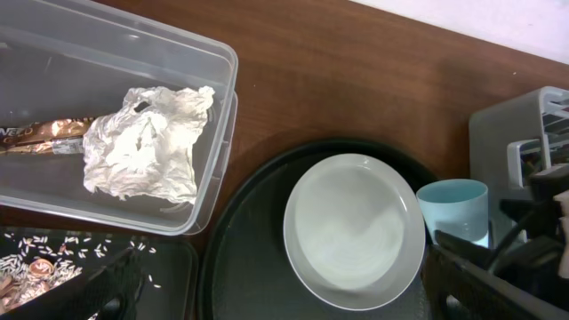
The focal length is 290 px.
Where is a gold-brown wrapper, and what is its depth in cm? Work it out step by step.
Location: (52, 137)
Edge pixels: (46, 122), (48, 153)
Size in pixels = √((48 - 46)² + (153 - 122)²) = 31 px
Actual size ≈ 3.2 cm
Depth = focal length · actual size / size in pixels = 290 · 3.2 / 31 = 29.9 cm
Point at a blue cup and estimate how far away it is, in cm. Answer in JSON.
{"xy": [453, 199], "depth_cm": 36.1}
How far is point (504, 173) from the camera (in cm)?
38.6
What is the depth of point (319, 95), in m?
0.411
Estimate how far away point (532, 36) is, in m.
0.493
